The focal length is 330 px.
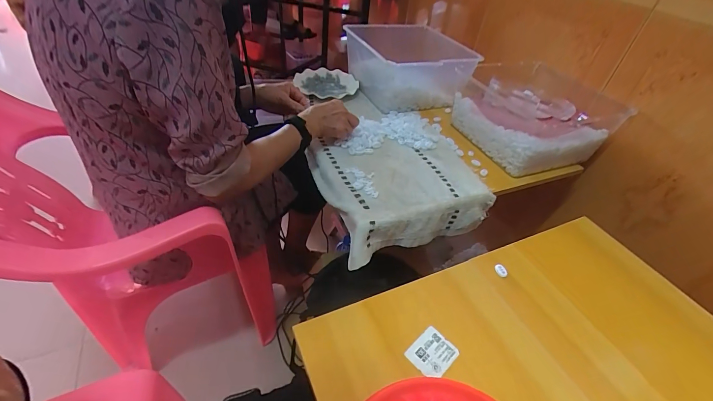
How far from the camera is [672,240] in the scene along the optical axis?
67.5cm

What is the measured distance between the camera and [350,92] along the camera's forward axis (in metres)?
0.884

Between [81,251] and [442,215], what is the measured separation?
1.943ft

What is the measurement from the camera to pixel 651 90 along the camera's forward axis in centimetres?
64.2

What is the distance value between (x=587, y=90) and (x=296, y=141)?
66.5cm

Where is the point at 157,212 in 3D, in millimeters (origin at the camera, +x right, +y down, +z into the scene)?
(-330, 19, 546)

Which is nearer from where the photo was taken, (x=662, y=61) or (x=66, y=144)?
(x=662, y=61)

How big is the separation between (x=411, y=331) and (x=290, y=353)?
1.740ft

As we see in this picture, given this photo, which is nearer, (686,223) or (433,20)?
(686,223)

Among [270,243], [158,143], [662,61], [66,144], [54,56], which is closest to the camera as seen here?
[54,56]

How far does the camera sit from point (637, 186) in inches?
27.73

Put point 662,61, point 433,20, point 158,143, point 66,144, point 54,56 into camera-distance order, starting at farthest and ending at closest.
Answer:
point 433,20
point 66,144
point 662,61
point 158,143
point 54,56

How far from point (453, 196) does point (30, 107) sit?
84.3 centimetres

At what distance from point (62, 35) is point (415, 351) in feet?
1.819

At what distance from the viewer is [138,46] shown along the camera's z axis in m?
0.377

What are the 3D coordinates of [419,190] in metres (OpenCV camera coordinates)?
(0.123, -0.019, 0.644)

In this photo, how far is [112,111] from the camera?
0.419 m

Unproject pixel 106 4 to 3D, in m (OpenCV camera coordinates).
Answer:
(-0.267, -0.210, 0.353)

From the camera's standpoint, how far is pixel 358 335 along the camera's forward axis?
0.442 metres

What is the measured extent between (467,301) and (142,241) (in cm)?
51.2

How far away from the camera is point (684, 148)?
2.061ft

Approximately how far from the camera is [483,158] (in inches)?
31.00

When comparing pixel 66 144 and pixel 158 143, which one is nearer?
pixel 158 143
